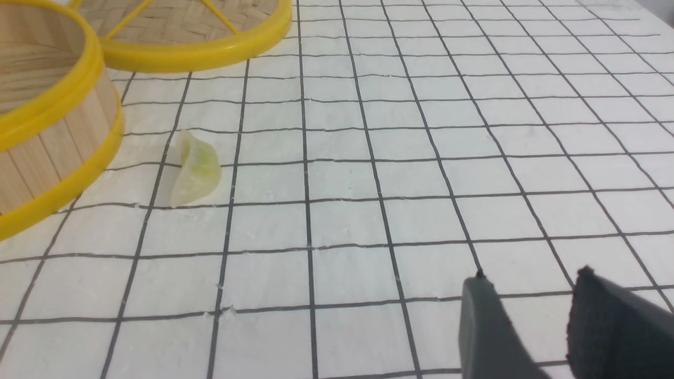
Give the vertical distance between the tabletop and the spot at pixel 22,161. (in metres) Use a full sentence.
Measured up from the tabletop, the spot at pixel 22,161 is at 0.039 m.
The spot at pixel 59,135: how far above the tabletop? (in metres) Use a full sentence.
Measured up from the tabletop, the spot at pixel 59,135 is at 0.041 m.
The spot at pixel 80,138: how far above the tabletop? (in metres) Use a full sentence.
Measured up from the tabletop, the spot at pixel 80,138 is at 0.030 m.
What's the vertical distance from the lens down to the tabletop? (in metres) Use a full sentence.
The lens's height over the tabletop is 0.211 m.
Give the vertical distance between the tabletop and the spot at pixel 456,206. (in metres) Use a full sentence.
Relative to the tabletop, the height of the spot at pixel 456,206 is 0.000 m.
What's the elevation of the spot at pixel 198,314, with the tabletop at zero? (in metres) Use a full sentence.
Measured up from the tabletop, the spot at pixel 198,314 is at 0.000 m.
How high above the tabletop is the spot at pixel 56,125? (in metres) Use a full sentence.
The spot at pixel 56,125 is 0.048 m above the tabletop.
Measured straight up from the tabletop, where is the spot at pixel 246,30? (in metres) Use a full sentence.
The spot at pixel 246,30 is 0.020 m above the tabletop.
